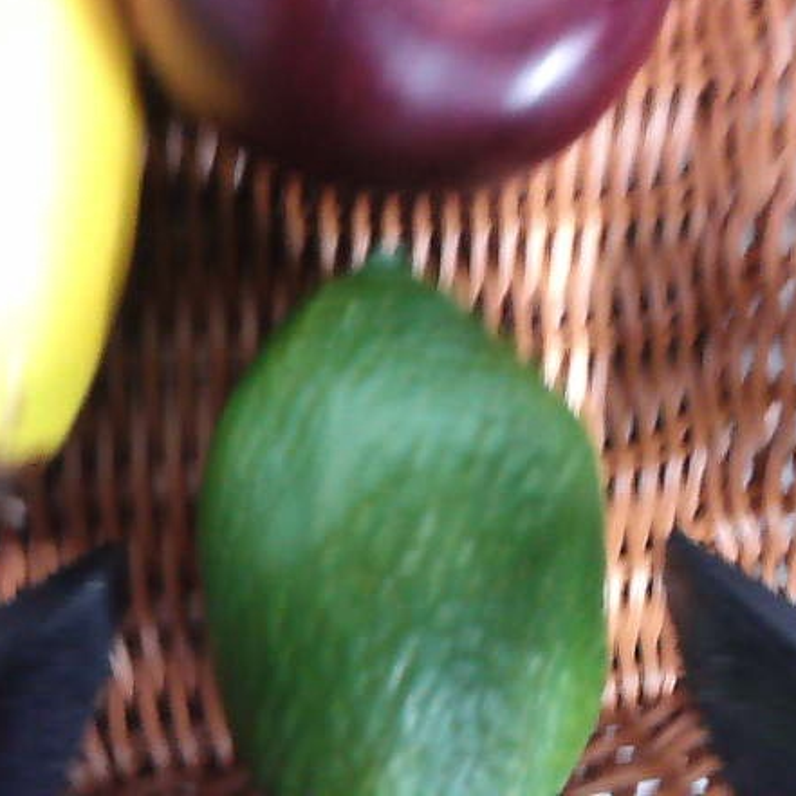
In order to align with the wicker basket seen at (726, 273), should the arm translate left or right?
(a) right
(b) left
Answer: (a) right
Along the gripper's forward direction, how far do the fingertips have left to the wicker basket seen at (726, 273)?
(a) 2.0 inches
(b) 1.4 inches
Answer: (b) 1.4 inches
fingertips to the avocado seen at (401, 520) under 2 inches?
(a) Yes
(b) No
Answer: (a) Yes
